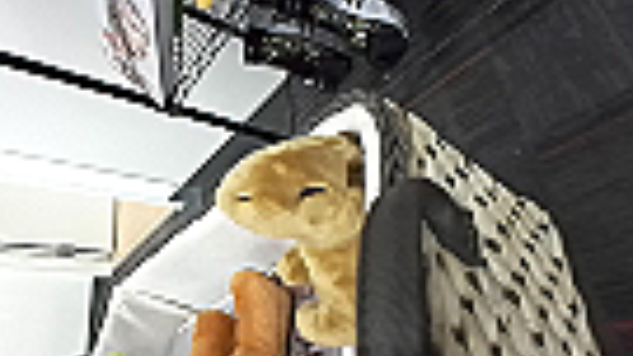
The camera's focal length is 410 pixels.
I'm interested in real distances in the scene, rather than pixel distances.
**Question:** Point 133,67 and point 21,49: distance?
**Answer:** It comes to 0.61 metres.

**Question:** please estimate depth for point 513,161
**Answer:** I'd say 0.87 metres.

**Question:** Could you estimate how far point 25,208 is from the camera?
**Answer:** 2.67 metres, roughly.

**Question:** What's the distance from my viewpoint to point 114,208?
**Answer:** Point 114,208 sits about 3.14 metres away.

